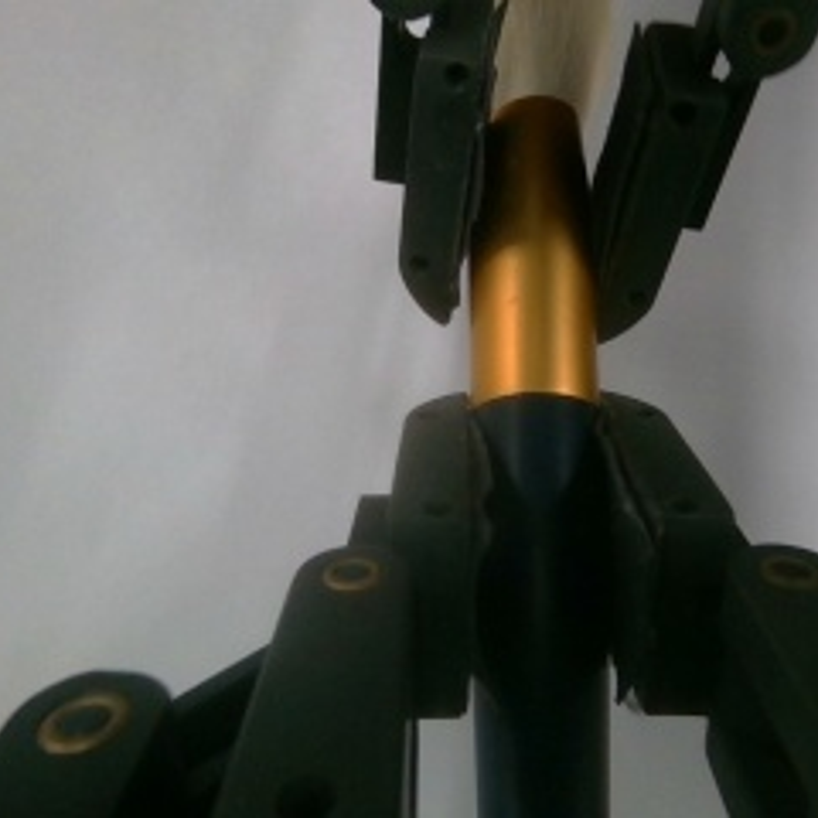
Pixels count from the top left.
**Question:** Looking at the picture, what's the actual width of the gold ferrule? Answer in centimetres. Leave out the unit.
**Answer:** 1.3

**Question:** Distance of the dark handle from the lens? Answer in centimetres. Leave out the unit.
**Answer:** 8.0

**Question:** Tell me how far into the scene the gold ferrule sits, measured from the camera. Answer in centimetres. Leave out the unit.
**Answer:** 8.7

